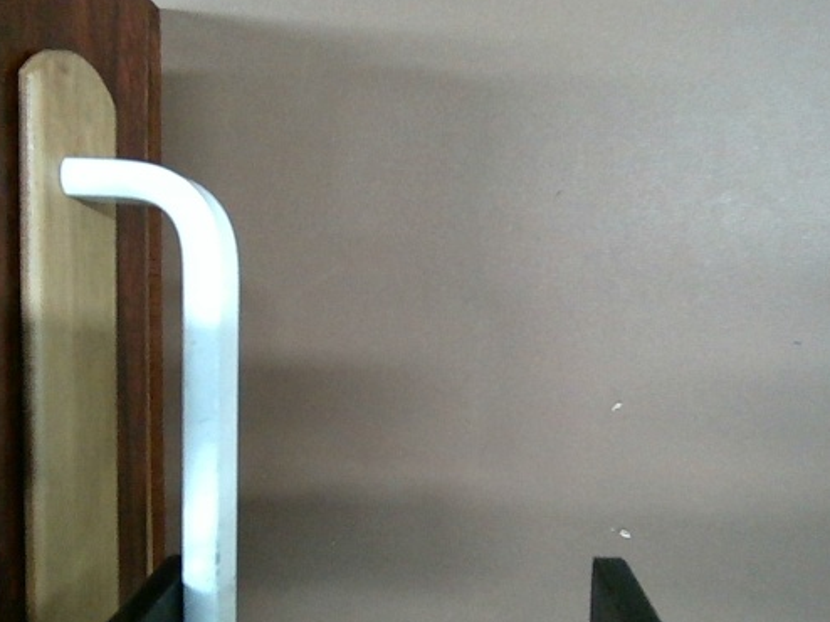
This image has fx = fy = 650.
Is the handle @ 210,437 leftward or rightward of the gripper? Left
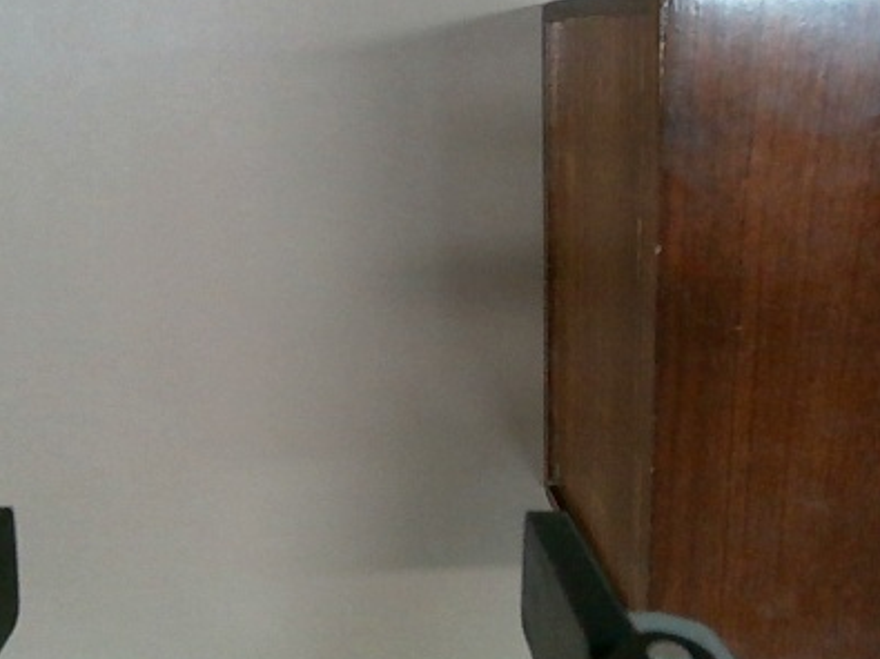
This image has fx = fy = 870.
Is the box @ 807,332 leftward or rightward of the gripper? Right
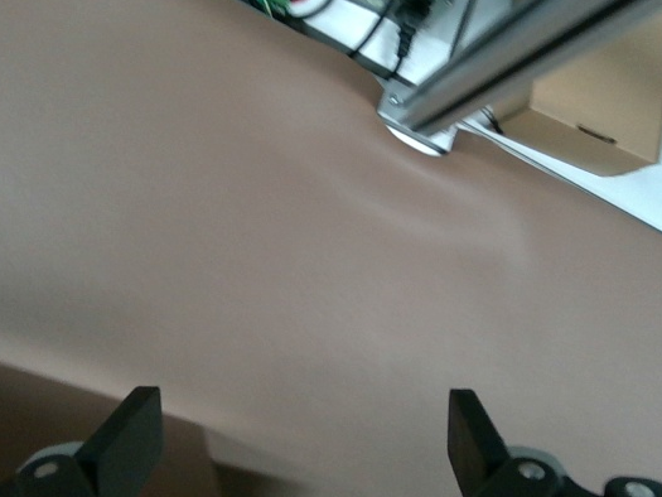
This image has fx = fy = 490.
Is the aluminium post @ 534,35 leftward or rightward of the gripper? Right
